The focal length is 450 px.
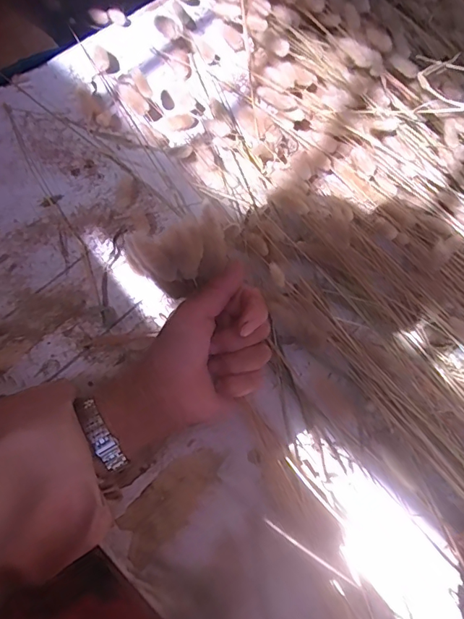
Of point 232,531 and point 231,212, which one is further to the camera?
point 231,212

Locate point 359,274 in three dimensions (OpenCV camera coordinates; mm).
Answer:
(116, -32, 415)

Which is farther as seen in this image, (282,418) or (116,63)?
(116,63)

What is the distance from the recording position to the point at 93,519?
281 mm

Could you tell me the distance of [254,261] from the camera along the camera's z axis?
422 mm

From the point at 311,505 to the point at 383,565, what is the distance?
0.211 ft

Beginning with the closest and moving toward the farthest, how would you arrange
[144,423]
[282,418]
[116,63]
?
[144,423] → [282,418] → [116,63]

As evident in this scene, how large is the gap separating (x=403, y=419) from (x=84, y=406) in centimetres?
24.4

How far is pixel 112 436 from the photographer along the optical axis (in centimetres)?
30.7

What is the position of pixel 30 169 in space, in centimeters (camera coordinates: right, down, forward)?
(-20.6, -14.3, 46.5)

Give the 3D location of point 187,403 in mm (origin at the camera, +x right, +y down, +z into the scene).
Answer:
(-31, 67, 321)

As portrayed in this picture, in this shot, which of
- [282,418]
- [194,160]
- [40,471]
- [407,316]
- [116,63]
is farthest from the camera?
[116,63]

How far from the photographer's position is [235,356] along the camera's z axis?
1.096 feet

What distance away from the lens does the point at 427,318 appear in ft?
1.319

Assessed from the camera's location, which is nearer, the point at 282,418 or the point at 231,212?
the point at 282,418

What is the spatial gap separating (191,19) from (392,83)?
0.919 ft

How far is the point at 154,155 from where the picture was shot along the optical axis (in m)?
0.479

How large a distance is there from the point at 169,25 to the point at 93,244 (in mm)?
281

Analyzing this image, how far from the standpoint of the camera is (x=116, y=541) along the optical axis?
1.061ft

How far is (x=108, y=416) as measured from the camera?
1.010ft

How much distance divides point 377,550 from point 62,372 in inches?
10.95

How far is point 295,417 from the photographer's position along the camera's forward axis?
367mm

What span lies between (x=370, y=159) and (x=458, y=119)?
80mm
